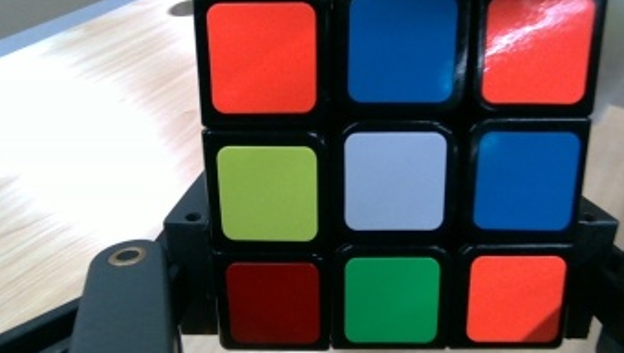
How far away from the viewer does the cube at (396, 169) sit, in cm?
6.7 cm
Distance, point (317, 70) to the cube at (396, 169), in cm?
2.1 cm
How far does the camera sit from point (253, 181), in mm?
69 mm
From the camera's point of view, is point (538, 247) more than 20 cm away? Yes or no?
no
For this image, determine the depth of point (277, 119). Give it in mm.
66 mm
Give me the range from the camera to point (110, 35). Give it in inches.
15.9 in
